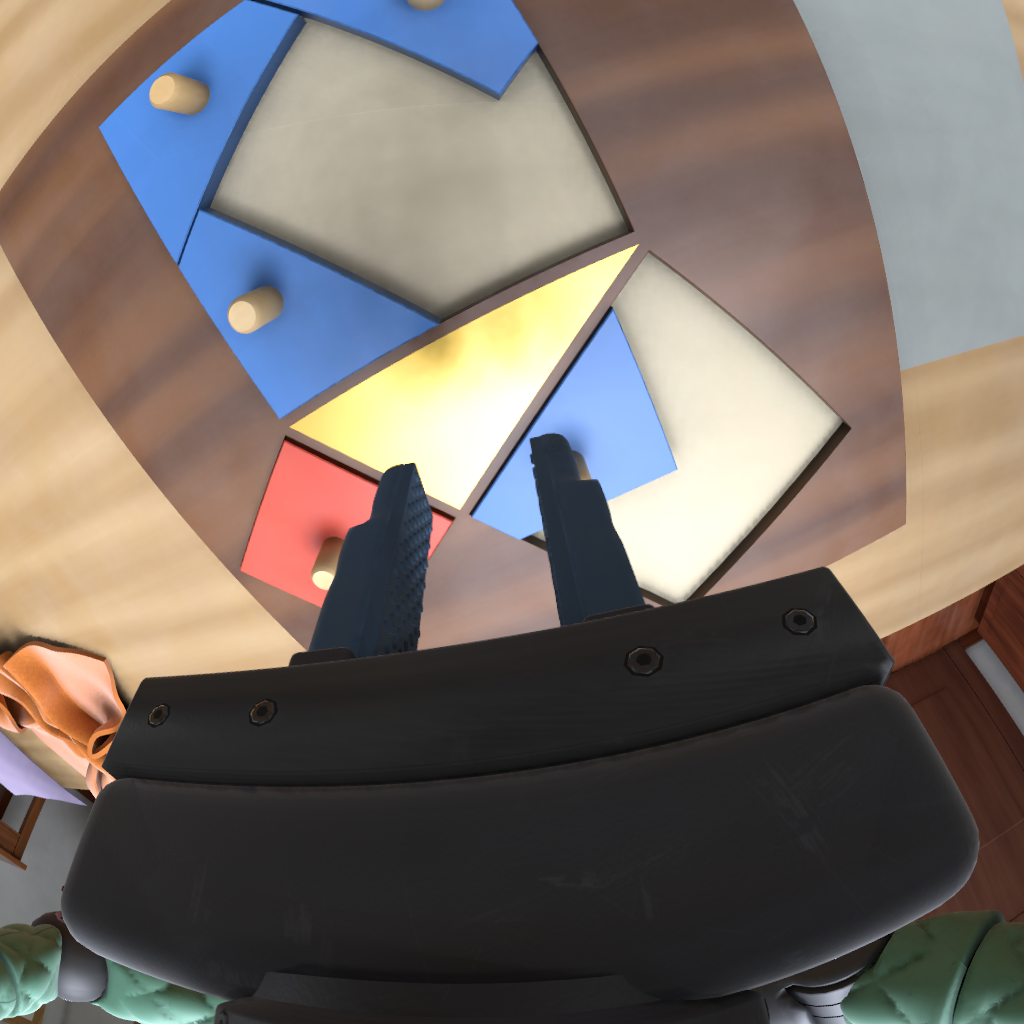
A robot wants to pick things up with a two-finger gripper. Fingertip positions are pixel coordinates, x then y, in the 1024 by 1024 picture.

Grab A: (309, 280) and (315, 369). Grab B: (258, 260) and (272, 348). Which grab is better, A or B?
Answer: B

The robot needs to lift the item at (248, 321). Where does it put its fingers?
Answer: [[245, 261], [284, 347]]

